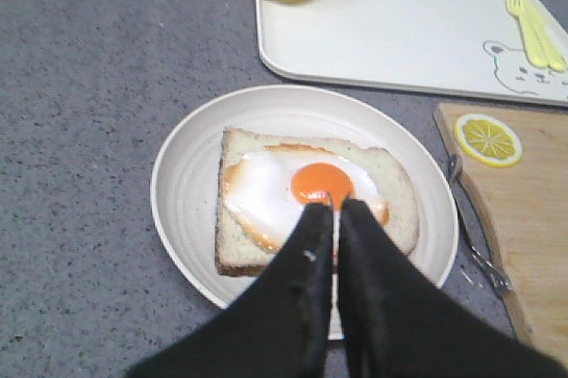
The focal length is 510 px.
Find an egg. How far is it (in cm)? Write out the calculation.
Location: (276, 179)
Edge pixels: (227, 210), (367, 173)
Apparent size = √((367 − 227)² + (210 − 173)²) = 145 px
True size ≈ 9.9 cm
Depth = focal length × true size / apparent size = 510 × 9.9 / 145 = 34.8 cm
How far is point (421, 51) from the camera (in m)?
0.542
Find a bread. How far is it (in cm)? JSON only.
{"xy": [240, 257], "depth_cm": 29.3}
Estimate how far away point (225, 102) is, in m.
0.370
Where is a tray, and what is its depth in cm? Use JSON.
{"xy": [403, 24], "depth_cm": 57.3}
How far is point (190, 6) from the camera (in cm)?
48.7
